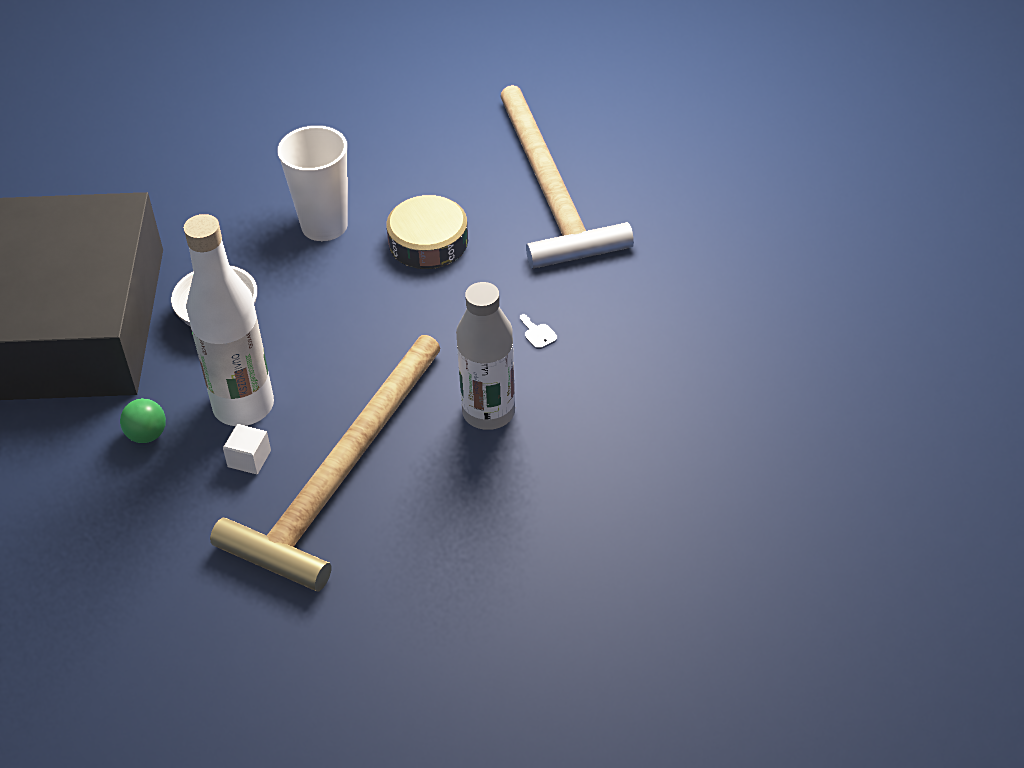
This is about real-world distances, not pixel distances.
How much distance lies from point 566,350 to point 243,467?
339 millimetres

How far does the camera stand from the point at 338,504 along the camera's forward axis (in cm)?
140.7

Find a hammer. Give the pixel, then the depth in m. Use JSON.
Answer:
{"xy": [324, 482], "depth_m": 1.394}

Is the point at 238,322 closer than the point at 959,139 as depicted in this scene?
Yes

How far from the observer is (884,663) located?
1.28 metres

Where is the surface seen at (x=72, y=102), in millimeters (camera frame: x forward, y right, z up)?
(1817, -520, 333)

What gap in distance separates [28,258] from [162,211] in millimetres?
202

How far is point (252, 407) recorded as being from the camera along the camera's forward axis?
1459 millimetres

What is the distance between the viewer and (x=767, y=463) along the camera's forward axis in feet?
4.68

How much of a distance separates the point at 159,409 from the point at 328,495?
0.622 feet

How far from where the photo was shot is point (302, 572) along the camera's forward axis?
1.33 m

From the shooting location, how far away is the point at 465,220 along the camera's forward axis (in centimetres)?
161.3

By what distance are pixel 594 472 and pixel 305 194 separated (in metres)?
0.43

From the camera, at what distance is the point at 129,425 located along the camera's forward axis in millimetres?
1434

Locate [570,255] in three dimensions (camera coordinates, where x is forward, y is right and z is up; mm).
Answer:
(1599, 61, 134)

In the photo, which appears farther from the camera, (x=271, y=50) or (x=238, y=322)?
(x=271, y=50)

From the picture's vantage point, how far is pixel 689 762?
122.5 cm

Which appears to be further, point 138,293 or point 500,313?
point 138,293
